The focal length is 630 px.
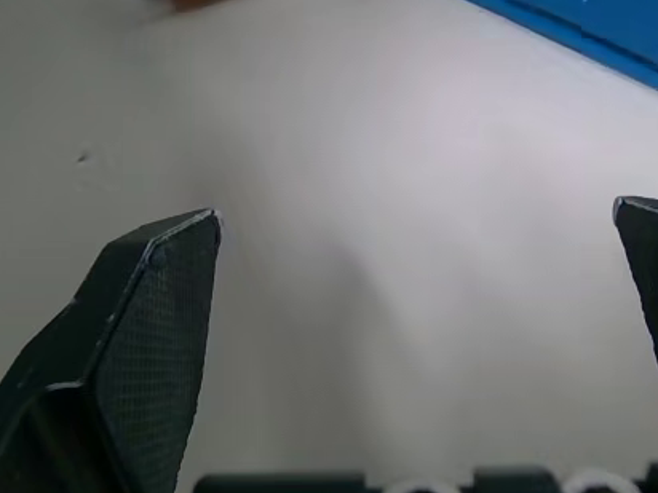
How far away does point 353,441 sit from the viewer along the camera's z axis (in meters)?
0.141

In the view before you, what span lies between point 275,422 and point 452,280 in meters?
0.057

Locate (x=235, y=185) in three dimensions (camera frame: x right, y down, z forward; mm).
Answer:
(-27, -18, 186)

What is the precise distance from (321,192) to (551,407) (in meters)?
0.084

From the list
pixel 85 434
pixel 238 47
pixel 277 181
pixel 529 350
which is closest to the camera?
pixel 85 434

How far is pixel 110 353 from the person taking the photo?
6.6cm

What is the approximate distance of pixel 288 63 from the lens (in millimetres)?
216

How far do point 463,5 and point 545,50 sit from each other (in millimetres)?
38

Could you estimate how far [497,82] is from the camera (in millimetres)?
207

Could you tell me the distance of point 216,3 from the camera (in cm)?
23.8

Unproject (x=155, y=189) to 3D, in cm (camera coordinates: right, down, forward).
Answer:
(-5.0, -1.7, 18.7)

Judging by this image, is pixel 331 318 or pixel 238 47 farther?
pixel 238 47

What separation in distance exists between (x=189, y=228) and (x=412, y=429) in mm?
77

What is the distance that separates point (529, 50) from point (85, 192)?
0.505 feet

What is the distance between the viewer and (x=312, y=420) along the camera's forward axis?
14.5cm

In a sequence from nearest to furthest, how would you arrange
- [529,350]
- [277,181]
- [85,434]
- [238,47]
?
[85,434] < [529,350] < [277,181] < [238,47]

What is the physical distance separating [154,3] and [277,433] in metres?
0.173

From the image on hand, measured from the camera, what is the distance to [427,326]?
156 mm

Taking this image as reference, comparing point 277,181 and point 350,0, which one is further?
point 350,0

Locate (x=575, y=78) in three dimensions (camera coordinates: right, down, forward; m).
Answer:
(0.084, -0.057, 0.207)

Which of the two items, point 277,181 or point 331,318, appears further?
point 277,181

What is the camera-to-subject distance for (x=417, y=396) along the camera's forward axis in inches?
5.75

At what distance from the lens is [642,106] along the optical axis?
198 millimetres
